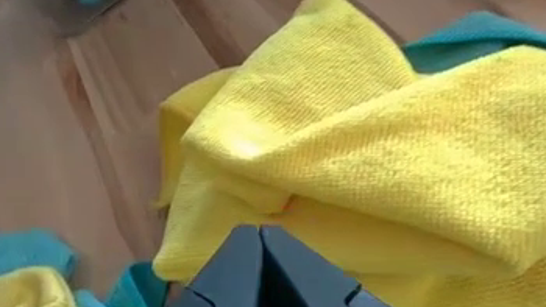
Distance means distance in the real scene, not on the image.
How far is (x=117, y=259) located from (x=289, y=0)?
0.615 feet

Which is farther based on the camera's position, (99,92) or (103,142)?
(99,92)

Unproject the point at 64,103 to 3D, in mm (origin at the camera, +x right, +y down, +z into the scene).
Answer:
(-152, -36, 354)

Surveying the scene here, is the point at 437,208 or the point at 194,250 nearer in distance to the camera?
the point at 437,208

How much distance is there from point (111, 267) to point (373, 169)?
0.552 feet

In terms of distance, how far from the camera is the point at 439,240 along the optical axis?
162 mm

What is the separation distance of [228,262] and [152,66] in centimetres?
27.7

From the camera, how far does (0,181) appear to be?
33.9cm

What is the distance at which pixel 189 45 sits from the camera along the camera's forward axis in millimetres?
334

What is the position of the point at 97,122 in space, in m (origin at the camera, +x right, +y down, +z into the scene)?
(-0.119, -0.021, 0.331)

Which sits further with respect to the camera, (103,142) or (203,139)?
(103,142)

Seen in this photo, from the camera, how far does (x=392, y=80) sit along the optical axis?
0.204 meters

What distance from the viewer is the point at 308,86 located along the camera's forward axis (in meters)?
0.213

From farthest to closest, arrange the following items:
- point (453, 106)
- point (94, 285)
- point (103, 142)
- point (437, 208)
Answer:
point (103, 142)
point (94, 285)
point (453, 106)
point (437, 208)

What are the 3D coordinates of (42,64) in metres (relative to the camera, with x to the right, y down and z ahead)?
(-0.186, -0.072, 0.390)

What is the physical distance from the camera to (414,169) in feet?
0.537

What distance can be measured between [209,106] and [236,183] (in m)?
0.042

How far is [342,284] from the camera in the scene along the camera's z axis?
0.077 metres

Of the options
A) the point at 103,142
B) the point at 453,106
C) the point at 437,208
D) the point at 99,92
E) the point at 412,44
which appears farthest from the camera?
the point at 99,92

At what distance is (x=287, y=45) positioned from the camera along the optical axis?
9.13 inches

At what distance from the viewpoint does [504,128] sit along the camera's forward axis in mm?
169

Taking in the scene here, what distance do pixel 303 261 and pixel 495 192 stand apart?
0.093m

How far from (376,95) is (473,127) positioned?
4.1 cm
